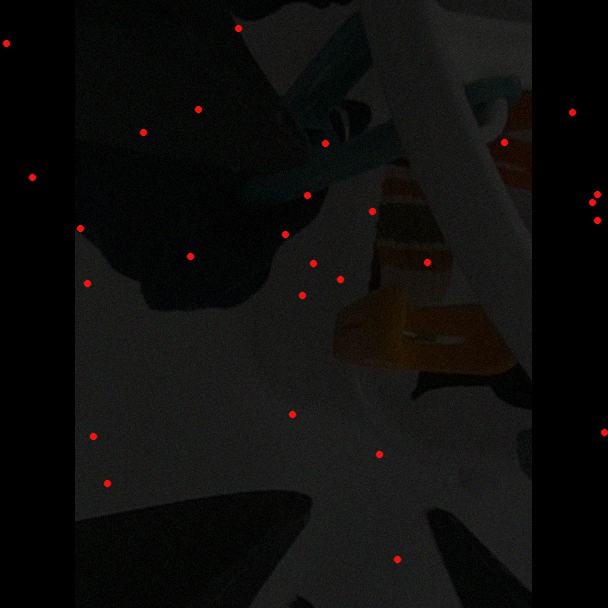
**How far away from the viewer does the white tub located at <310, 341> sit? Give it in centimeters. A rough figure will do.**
49 cm

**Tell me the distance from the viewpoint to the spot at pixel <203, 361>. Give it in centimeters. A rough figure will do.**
54 cm

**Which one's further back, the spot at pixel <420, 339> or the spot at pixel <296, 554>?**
the spot at pixel <296, 554>

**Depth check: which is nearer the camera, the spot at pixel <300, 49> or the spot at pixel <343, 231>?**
the spot at pixel <343, 231>

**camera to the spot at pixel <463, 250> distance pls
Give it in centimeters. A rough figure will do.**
13 cm

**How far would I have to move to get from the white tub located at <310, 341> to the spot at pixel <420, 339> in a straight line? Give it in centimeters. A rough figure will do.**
32 cm

